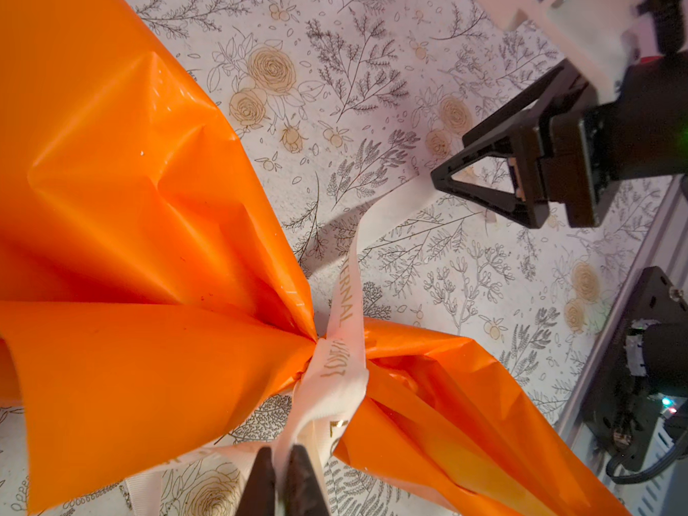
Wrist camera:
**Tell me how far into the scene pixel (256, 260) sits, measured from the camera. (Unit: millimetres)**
164 millimetres

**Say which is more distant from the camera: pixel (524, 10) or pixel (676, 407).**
pixel (676, 407)

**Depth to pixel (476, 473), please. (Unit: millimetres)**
154 millimetres

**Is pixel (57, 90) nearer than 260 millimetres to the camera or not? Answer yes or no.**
yes

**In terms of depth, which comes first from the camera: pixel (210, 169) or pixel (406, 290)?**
pixel (210, 169)

